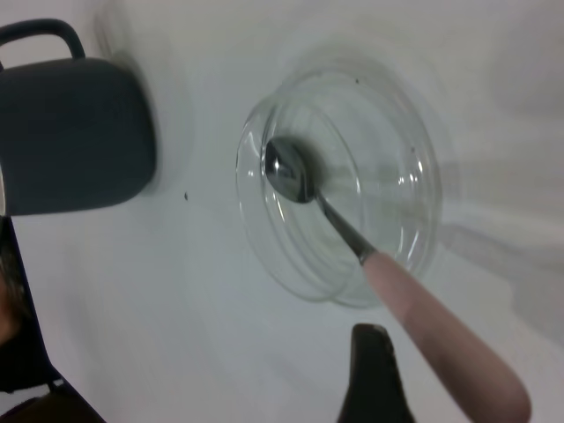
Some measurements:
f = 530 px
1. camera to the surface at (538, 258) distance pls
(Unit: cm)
about 14.3 centimeters
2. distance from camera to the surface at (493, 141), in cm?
about 14.6 centimeters
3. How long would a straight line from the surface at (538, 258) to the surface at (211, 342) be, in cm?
about 22.7 centimeters
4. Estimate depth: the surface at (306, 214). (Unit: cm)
about 22.1 centimeters
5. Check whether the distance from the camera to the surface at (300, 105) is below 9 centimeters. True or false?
false
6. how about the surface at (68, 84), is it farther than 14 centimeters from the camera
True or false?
true
